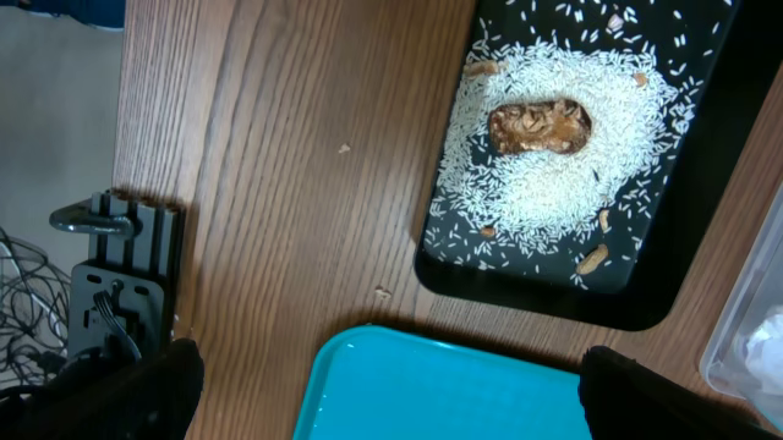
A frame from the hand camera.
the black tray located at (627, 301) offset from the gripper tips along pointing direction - 7.0 inches
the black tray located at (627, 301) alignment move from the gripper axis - 7.2 inches right and 4.7 inches down
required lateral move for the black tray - Right
